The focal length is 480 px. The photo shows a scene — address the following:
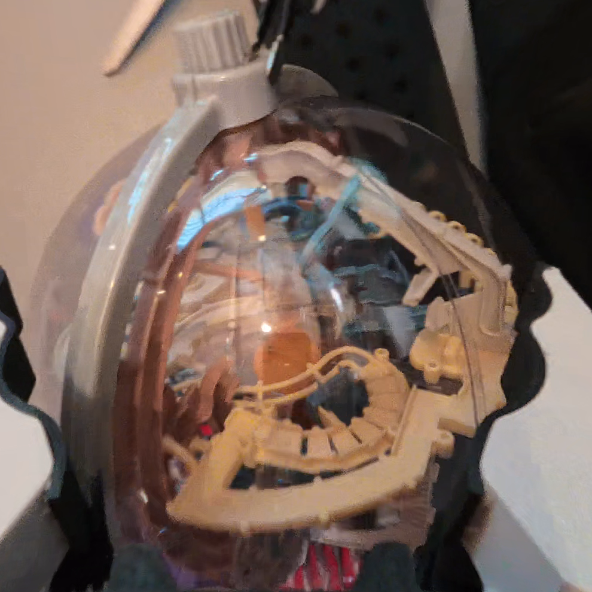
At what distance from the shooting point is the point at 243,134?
127mm

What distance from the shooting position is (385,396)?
12.3 centimetres

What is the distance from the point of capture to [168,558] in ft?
0.356

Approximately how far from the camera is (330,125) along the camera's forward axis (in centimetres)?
13.8

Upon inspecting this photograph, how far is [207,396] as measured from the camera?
0.117 meters

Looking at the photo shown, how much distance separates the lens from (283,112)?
0.134 meters

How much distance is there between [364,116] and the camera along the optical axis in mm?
146

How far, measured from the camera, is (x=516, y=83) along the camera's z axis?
285mm

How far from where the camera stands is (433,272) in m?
0.129
